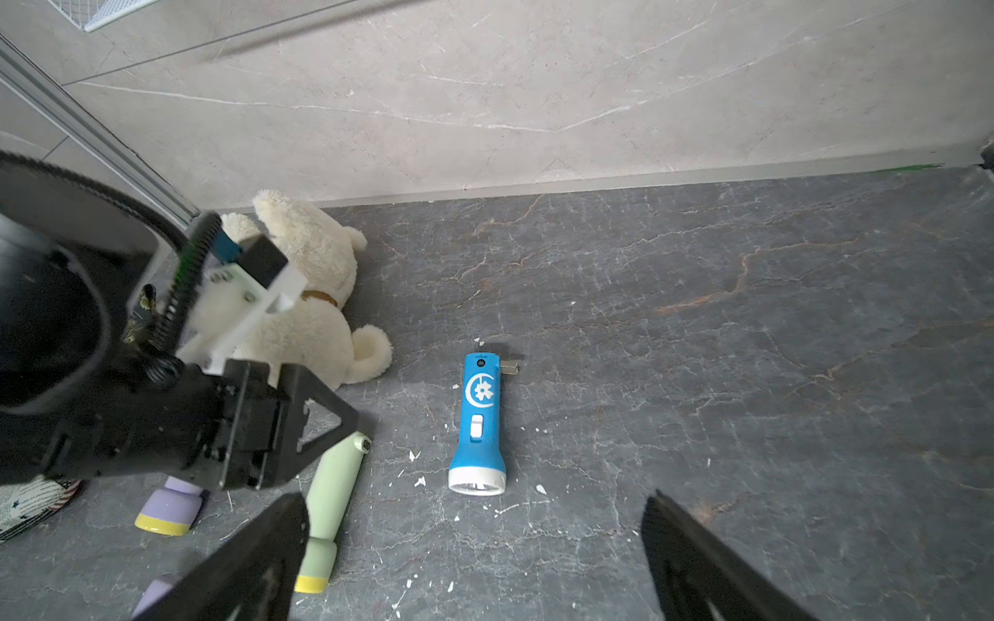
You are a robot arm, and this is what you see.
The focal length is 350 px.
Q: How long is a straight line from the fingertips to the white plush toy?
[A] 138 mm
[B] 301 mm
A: [B] 301 mm
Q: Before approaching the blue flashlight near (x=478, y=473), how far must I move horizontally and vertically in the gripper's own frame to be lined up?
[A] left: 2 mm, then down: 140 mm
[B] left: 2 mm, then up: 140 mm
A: [A] left: 2 mm, then down: 140 mm
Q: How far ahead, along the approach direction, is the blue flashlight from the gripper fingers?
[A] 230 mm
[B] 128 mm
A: [B] 128 mm
